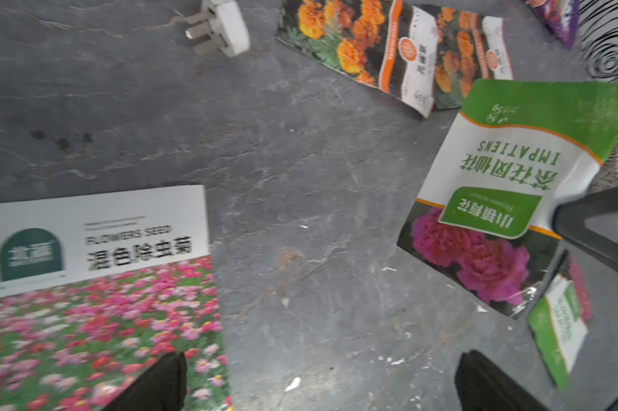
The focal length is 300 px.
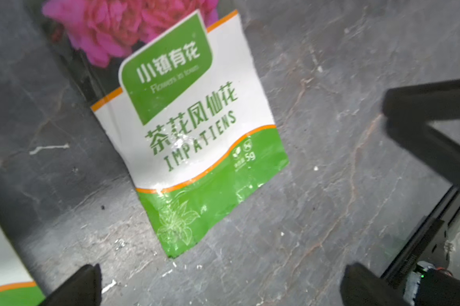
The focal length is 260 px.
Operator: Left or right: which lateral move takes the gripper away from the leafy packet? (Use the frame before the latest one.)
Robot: left
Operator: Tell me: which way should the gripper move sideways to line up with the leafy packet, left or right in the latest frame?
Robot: left
